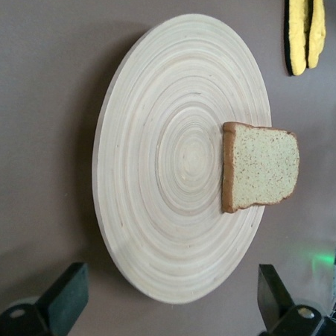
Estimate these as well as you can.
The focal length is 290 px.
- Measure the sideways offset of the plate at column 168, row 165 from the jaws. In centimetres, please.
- That's 1.5 centimetres to the left.
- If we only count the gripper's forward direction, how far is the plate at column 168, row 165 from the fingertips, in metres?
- The plate at column 168, row 165: 0.139 metres.
